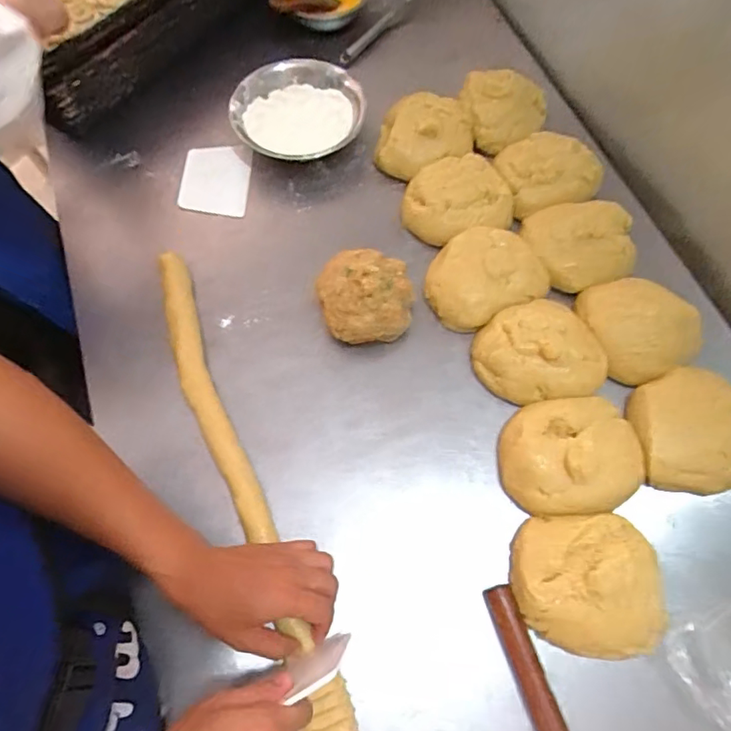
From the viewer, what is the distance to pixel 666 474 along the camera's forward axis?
0.56m

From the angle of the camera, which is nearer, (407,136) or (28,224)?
(28,224)

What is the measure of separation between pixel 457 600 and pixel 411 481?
0.430 ft

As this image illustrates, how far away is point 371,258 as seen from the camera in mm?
621

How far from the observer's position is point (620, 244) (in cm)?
65.9

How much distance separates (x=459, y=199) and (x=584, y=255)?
0.573 ft

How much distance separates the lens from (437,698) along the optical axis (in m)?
0.51

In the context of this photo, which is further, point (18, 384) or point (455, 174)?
point (455, 174)

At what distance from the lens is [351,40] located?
83.7 centimetres

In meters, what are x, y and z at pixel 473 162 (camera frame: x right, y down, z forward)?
(0.147, -0.277, 0.704)

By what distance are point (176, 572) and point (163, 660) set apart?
0.498 ft

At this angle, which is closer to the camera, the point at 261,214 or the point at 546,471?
the point at 546,471

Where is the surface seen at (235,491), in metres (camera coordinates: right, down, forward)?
(-0.139, 0.135, 0.553)

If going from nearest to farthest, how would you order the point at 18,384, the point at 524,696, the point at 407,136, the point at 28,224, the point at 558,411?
the point at 18,384 < the point at 524,696 < the point at 558,411 < the point at 28,224 < the point at 407,136

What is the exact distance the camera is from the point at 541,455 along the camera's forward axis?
21.58 inches

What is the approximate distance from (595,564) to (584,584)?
0.02 m

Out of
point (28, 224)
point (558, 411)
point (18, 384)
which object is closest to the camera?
point (18, 384)

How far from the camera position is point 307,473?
1.959ft

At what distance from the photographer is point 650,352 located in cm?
60.5

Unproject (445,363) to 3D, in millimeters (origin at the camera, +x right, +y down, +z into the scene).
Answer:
(98, -3, 640)

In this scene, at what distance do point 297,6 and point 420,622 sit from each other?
0.93 meters

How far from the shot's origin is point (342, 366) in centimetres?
64.8

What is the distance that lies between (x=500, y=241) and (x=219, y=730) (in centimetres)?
56.5
